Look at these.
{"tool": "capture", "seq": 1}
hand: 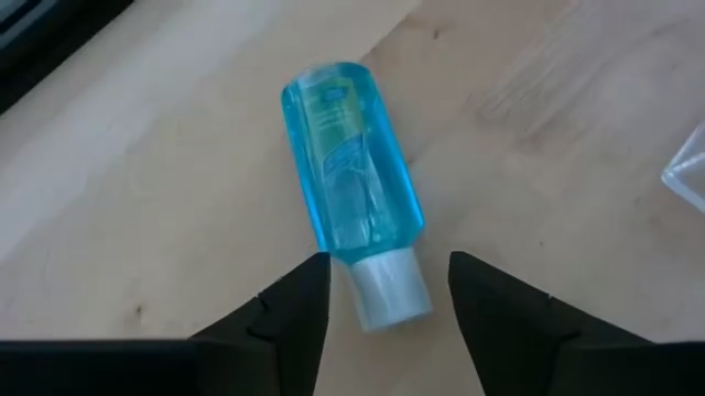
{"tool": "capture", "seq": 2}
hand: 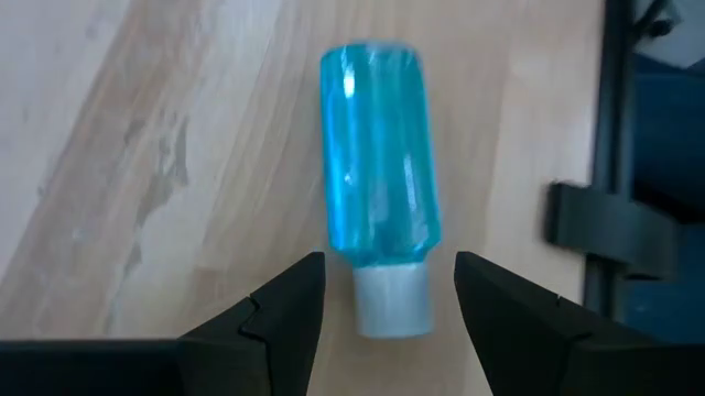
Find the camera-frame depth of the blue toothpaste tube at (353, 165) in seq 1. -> Approximately 11.1cm.
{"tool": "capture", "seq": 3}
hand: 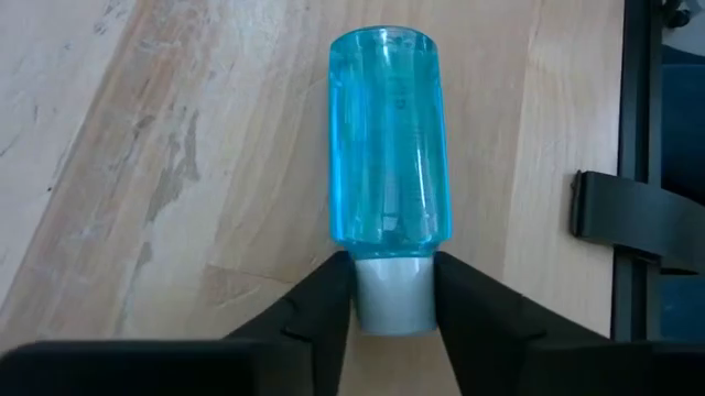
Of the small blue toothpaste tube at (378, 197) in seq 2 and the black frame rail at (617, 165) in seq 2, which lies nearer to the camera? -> The closer one is the small blue toothpaste tube.
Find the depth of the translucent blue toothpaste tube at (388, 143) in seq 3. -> The translucent blue toothpaste tube at (388, 143) in seq 3 sits about 9.5cm away.
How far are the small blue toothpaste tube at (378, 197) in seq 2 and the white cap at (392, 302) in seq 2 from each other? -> Estimated: 3.1cm.
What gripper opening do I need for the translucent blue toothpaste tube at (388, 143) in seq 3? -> 3.3cm, roughly.
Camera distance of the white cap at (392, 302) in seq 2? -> Roughly 10.3cm from the viewpoint.
